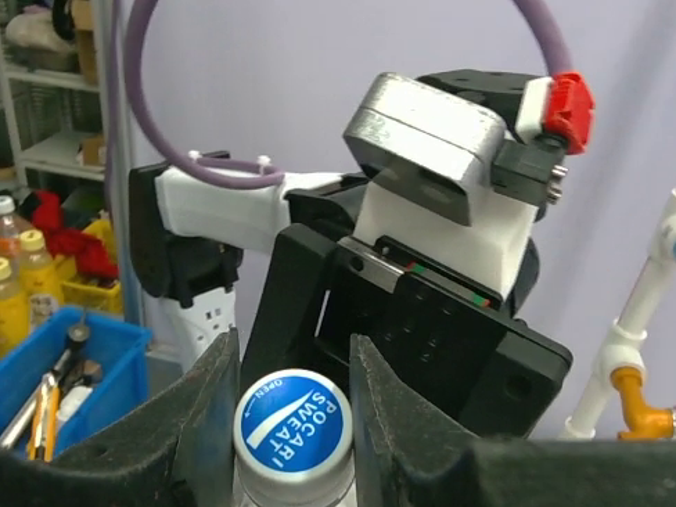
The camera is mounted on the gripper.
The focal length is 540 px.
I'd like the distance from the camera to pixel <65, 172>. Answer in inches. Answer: 94.1 in
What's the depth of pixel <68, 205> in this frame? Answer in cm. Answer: 252.4 cm
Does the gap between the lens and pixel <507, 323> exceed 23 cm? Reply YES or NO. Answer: NO
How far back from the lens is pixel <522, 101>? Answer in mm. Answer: 160 mm
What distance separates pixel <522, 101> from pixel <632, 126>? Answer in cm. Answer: 54.9 cm
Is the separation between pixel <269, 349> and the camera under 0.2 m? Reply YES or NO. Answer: YES
